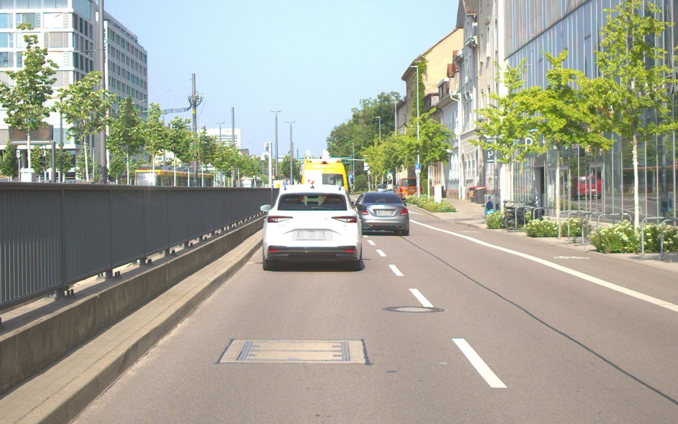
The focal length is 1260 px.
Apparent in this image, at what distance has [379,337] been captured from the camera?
12633 mm

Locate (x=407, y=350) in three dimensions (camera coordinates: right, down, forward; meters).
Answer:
(0.63, 1.27, 11.65)

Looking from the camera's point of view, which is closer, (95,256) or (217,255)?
(95,256)

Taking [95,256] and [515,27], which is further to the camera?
[515,27]

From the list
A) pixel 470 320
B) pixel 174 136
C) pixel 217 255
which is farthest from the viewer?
pixel 174 136

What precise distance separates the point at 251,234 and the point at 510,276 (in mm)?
11258

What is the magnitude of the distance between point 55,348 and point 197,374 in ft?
4.22

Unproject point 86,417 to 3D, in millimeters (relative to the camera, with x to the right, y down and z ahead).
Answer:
(-1656, 1340, 8268)

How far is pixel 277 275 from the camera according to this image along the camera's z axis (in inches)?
829

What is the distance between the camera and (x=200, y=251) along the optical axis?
19.7 meters

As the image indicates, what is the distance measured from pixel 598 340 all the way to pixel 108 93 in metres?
38.7

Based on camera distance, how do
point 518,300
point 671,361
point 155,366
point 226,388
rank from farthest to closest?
1. point 518,300
2. point 671,361
3. point 155,366
4. point 226,388

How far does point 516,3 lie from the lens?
252ft

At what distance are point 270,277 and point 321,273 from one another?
128 centimetres

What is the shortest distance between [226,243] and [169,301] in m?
9.04

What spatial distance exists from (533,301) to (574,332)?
3486mm

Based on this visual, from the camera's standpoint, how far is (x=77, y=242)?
11256 millimetres

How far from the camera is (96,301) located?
11121 mm

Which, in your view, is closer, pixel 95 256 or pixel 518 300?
pixel 95 256

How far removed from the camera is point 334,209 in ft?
72.1

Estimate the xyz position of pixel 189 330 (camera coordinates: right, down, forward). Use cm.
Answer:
(-155, 123, 1311)

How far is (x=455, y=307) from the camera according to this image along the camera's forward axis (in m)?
15.9

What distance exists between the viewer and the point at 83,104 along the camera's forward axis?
49304 millimetres
